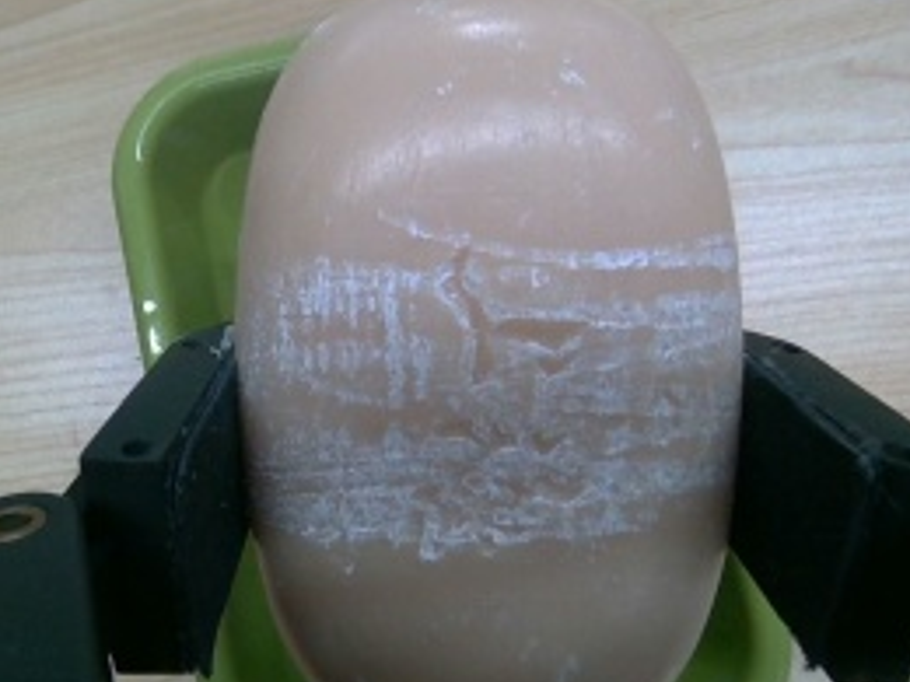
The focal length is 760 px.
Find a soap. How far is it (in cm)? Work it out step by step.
Position in the image: (488, 368)
Edge pixels: (239, 368), (740, 368)
Apparent size = 740 - 239 = 501 px
True size: about 4.8 cm
Depth = focal length * true size / apparent size = 760 * 4.8 / 501 = 7.3 cm
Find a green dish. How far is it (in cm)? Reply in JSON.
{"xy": [176, 173], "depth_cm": 13.6}
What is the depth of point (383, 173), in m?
0.065
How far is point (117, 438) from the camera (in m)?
0.069
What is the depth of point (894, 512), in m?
0.065
